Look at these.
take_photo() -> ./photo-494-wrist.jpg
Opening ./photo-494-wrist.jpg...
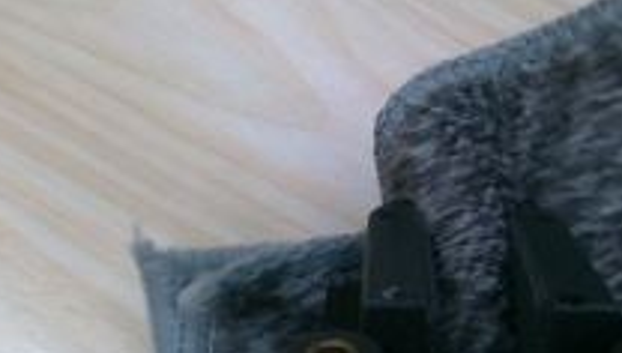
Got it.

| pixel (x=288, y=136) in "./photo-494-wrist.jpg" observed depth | 13.1 cm |
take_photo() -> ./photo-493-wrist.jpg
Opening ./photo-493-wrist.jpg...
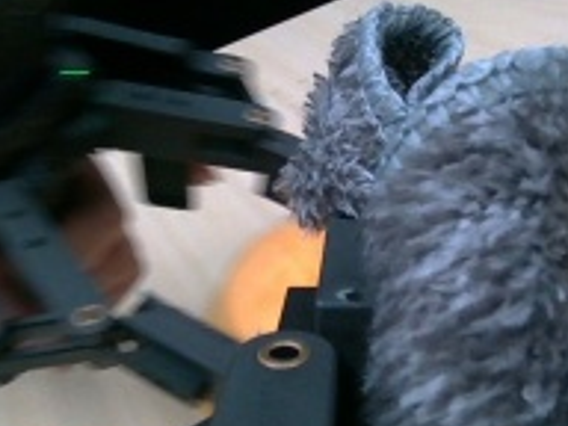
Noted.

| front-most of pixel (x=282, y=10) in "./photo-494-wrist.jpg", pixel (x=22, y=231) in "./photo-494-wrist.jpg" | pixel (x=22, y=231) in "./photo-494-wrist.jpg" |
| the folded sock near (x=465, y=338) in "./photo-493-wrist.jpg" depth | 6.5 cm |
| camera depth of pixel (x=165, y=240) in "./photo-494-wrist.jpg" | 12.2 cm |
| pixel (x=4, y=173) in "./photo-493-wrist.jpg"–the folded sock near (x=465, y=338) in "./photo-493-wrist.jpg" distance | 15.0 cm |
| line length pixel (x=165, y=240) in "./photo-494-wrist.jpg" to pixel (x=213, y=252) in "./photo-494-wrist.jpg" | 1.0 cm |
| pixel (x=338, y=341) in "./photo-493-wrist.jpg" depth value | 7.7 cm |
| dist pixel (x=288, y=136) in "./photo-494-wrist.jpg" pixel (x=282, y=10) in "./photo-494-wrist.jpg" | 3.2 cm |
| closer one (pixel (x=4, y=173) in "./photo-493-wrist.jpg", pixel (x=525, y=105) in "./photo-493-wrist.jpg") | pixel (x=525, y=105) in "./photo-493-wrist.jpg" |
